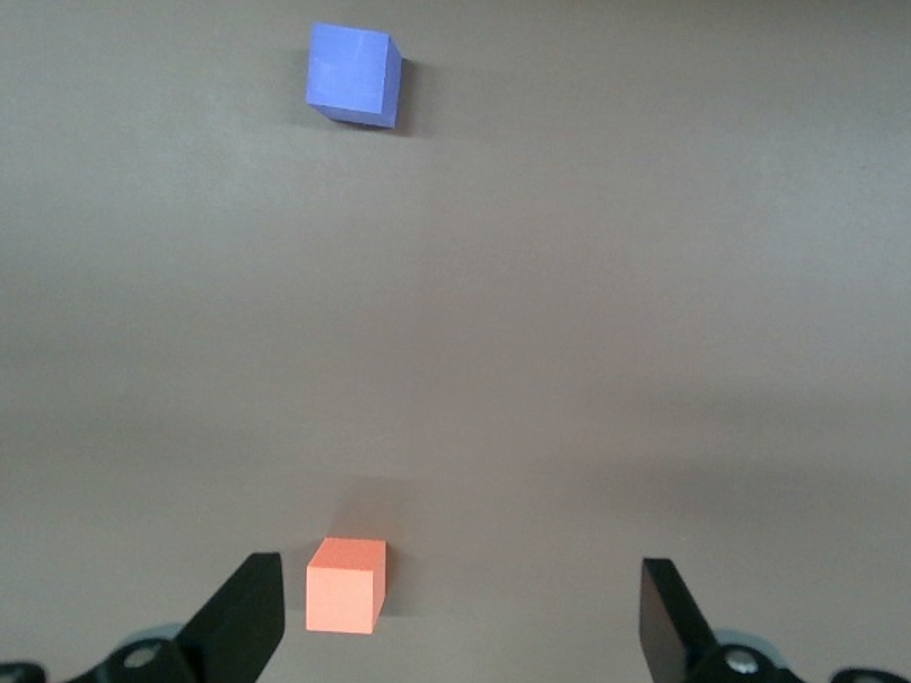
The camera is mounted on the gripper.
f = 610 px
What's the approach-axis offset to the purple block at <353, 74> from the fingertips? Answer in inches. ~13.3 in.
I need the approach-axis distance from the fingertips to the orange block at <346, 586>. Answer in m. ~0.363 m.
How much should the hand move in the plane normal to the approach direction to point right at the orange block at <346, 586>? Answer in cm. 13.0 cm left, 19.9 cm down.
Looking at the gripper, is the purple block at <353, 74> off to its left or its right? Left.
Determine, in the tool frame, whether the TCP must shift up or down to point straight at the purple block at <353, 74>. Up.
